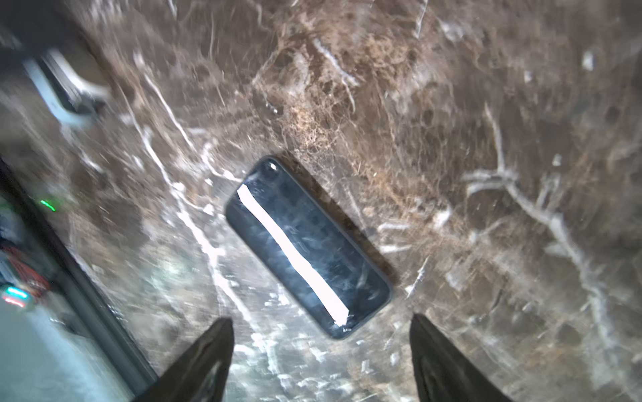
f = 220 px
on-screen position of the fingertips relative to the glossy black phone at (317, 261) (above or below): below
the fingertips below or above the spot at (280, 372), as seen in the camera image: above
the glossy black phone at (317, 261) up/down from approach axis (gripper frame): down: 1.6 inches
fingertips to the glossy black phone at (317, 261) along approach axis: 3.3 inches
